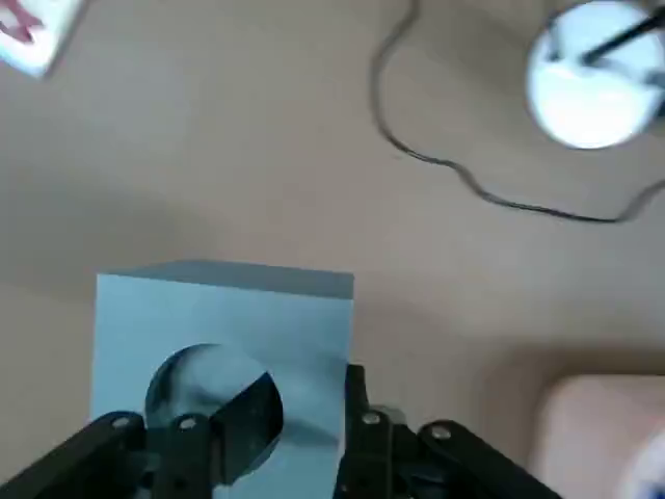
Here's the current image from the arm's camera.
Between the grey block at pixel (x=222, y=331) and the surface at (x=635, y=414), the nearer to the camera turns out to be the grey block at pixel (x=222, y=331).
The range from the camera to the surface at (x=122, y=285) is 14.1 cm.
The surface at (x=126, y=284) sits 14.1 cm from the camera.
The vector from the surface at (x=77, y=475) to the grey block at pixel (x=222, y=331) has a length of 6.3 cm.
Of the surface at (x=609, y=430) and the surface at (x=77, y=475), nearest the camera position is the surface at (x=77, y=475).
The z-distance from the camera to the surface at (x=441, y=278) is 42.0 cm.
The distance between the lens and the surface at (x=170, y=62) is 35.5 cm.
